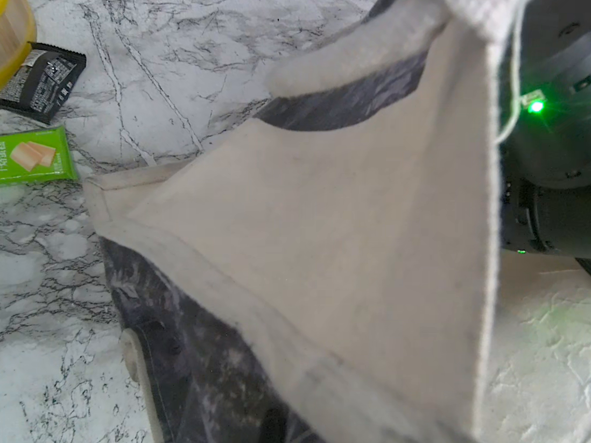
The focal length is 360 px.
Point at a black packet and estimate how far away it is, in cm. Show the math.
Pixel: (37, 90)
Opposite edges: (18, 113), (63, 49)
Span in pixels = sqrt((63 - 18)^2 + (113 - 49)^2) = 78 px
True span ≈ 6.9 cm
Distance = focal length * true span / span in pixels = 360 * 6.9 / 78 = 31.8 cm
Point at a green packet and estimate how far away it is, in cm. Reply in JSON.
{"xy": [19, 157], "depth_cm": 29.6}
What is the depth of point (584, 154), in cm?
12.9
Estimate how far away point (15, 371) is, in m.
0.259
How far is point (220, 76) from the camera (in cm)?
38.7
